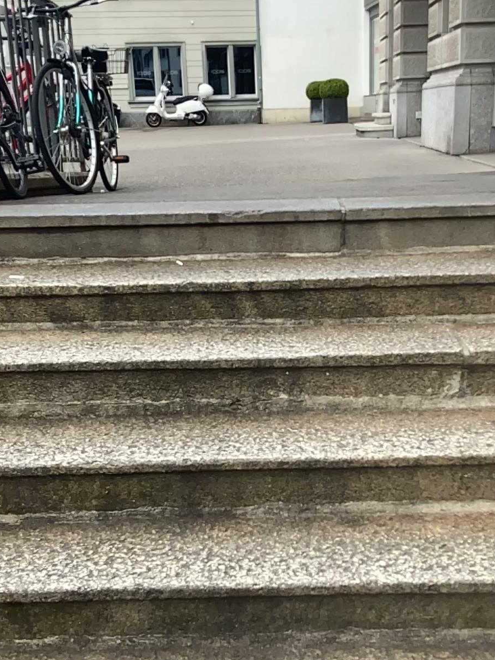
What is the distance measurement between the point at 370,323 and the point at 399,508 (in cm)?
74

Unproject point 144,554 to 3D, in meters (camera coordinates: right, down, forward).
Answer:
(-0.26, 0.56, 2.17)

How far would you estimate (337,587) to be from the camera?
2.05 m

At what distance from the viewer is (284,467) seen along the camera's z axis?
7.74 ft

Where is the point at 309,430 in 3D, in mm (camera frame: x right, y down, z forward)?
(172, 280, 2411)

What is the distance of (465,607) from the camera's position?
2049 millimetres

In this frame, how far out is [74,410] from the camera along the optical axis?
8.45ft

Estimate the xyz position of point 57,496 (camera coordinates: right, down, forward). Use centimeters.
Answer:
(-52, 46, 240)

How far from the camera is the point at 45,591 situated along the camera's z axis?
210 cm

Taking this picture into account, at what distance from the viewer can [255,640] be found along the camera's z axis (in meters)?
2.01

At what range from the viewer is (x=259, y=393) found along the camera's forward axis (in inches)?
103

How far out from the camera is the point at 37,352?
2.72m

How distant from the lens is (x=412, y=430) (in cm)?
238
